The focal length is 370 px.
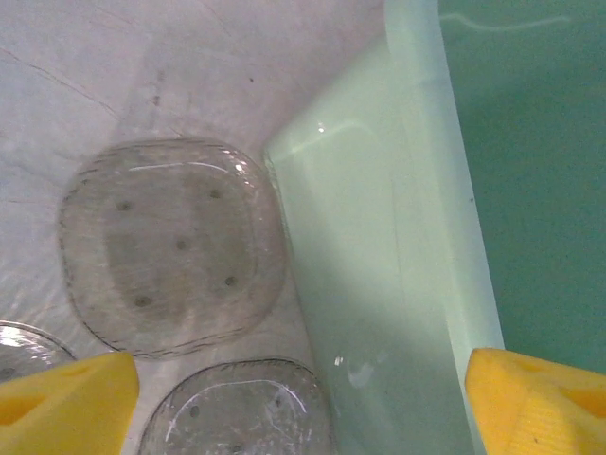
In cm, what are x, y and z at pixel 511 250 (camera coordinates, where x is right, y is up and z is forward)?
(20.3, -2.1, 34.9)

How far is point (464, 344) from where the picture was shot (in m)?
0.122

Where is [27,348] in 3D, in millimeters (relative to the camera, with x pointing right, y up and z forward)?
(-162, -72, 221)

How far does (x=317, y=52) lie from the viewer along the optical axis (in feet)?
1.068

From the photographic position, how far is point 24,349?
0.220 metres

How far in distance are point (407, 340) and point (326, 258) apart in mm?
82

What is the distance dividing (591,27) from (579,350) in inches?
10.43

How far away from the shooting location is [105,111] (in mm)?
248

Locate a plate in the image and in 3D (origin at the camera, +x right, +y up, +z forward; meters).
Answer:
[175, 246], at (-0.086, -0.013, 0.263)

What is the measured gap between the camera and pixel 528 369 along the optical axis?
77 millimetres

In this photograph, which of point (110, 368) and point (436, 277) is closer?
point (110, 368)

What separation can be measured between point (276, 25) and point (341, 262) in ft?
0.704

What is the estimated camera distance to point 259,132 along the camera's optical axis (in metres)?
0.297

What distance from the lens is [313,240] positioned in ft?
0.822

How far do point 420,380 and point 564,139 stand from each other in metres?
0.246

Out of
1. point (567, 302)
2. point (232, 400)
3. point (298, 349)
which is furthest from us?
point (567, 302)

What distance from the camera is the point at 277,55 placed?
30.8 cm

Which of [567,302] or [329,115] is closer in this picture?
[329,115]
